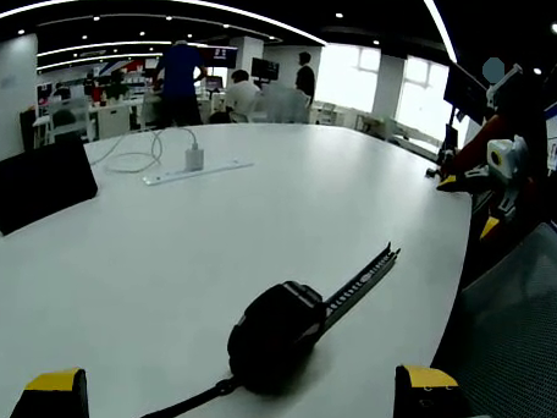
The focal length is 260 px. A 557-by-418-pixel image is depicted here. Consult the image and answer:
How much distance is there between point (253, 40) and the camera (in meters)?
5.570

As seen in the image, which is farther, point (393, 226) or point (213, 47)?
point (213, 47)

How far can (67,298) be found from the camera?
217mm

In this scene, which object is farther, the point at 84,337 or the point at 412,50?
the point at 412,50

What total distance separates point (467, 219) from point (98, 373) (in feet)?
3.162

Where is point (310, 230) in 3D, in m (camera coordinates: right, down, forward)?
(0.055, 0.036, 0.441)

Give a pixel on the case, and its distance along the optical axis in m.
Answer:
(274, 333), 0.161 m

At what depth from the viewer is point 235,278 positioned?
308mm

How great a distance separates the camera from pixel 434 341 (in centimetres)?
25.4

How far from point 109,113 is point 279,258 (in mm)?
3283

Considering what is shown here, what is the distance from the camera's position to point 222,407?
0.163m

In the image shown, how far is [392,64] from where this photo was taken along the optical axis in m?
4.601

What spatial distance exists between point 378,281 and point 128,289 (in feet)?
1.078

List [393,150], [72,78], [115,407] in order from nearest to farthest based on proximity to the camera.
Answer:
[115,407] < [393,150] < [72,78]

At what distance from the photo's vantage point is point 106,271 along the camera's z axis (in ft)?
0.889

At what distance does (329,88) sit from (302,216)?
623.8 centimetres

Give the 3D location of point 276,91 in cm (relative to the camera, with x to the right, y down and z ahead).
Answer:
(0.3, -83.6, 171.1)

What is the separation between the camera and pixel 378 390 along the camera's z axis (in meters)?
0.194
